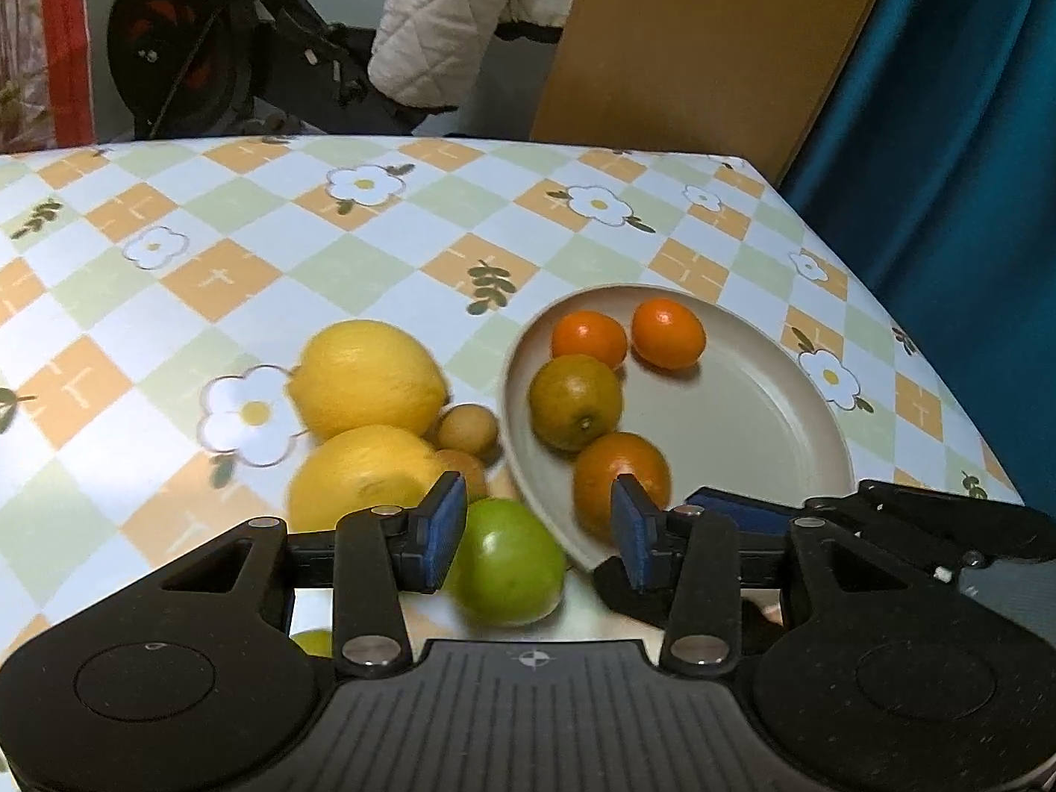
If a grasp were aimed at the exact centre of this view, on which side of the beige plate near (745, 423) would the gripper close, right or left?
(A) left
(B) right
A
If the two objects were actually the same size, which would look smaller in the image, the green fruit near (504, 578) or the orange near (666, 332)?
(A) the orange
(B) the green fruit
A
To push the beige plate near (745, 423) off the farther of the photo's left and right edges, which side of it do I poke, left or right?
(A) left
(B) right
B
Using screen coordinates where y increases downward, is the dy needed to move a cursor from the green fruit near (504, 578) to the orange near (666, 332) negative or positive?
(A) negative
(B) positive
A
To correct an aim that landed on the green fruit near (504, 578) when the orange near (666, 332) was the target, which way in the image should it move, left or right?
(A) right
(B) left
A
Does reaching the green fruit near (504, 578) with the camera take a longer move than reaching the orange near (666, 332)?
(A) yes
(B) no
B
